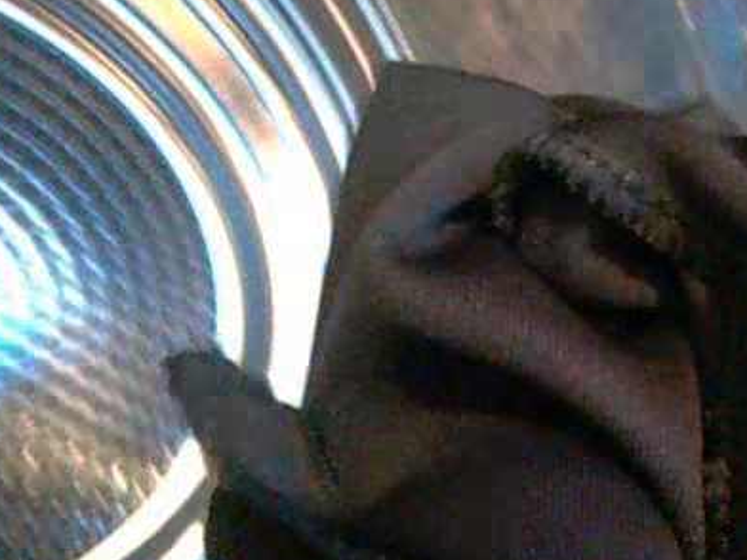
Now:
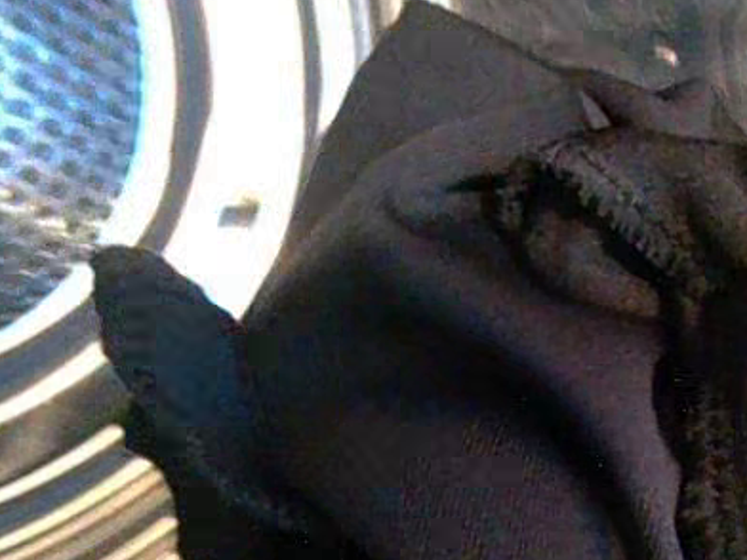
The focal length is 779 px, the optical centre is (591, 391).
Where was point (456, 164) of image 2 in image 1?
moved
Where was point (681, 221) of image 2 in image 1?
moved
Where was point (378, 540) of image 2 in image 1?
on the gripper
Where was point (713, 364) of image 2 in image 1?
on the gripper
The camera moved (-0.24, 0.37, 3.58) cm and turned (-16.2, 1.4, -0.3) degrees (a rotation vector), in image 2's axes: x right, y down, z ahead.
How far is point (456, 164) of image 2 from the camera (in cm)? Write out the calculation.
Match in image 1: it moved, so can't triangulate
Depth ≈ 7.6 cm
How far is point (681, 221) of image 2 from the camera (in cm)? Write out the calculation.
Match in image 1: it moved, so can't triangulate
Depth ≈ 6.9 cm
